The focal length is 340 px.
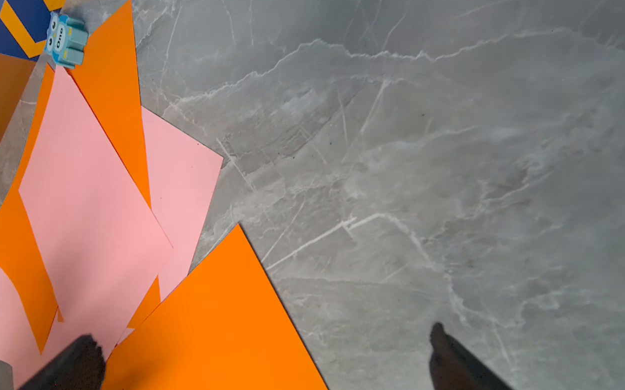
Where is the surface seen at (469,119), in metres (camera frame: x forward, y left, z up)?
(0.171, -0.073, 0.035)

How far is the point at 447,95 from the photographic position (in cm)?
17.5

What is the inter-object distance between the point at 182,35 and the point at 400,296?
249mm

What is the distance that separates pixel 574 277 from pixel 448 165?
62 mm

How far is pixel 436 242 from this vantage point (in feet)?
0.593

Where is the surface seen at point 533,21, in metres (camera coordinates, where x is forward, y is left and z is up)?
(0.158, -0.095, 0.072)

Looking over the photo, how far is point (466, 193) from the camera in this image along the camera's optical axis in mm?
174

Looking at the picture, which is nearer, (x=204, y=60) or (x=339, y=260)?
(x=339, y=260)

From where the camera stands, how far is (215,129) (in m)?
0.251

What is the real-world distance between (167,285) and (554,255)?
0.263 metres

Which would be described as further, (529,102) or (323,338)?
(323,338)

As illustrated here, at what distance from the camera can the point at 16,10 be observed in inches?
14.47

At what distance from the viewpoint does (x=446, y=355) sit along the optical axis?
3.84 inches

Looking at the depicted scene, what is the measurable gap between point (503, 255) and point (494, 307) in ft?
0.073

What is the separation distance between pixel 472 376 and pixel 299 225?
0.462 feet

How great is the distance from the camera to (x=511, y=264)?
0.167m

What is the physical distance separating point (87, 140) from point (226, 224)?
0.229 meters

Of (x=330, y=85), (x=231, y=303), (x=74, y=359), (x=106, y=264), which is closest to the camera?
(x=74, y=359)

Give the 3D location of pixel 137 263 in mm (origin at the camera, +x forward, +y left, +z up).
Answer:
(304, 167, -60)

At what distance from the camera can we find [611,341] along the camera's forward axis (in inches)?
6.05

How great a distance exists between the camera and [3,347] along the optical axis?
0.483 metres

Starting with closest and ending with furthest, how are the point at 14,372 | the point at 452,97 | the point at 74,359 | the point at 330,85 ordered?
1. the point at 74,359
2. the point at 452,97
3. the point at 330,85
4. the point at 14,372

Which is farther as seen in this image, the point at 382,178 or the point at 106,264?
the point at 106,264
